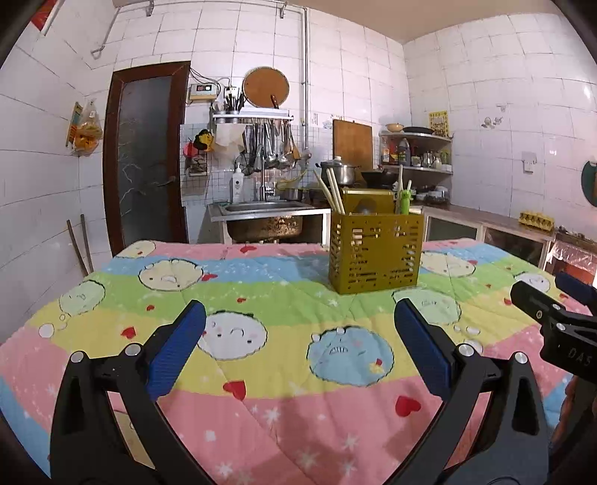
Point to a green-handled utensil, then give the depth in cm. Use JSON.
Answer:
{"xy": [403, 196], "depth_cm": 40.2}

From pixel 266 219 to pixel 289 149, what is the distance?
2.297 ft

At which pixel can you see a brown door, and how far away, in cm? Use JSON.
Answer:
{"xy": [143, 156], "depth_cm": 129.8}

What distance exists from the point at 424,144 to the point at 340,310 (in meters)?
2.23

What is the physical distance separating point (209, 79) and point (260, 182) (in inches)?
35.65

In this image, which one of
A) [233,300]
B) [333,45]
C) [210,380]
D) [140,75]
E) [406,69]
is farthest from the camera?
[406,69]

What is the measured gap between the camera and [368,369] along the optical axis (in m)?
0.20

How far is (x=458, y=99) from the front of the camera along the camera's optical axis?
59.98 inches

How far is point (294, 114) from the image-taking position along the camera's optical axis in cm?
163.2

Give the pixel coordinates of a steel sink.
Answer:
[261, 207]

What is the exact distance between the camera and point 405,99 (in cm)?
205.4

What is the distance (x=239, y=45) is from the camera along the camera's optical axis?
1.31m

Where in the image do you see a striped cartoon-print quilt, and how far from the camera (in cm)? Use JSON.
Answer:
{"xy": [261, 291], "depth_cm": 36.3}

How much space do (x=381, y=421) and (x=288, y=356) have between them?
0.12 metres

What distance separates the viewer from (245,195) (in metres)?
1.62

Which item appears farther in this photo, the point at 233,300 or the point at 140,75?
the point at 140,75

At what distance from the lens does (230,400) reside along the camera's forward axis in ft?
0.53

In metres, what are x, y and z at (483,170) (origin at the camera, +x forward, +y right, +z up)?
(1.494, 1.642, 0.593)

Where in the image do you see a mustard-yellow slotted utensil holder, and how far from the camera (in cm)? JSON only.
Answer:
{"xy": [375, 252], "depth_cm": 35.0}

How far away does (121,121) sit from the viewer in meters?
1.14

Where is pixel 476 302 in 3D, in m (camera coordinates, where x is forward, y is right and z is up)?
(0.286, 0.293, -0.106)

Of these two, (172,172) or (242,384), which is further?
(172,172)
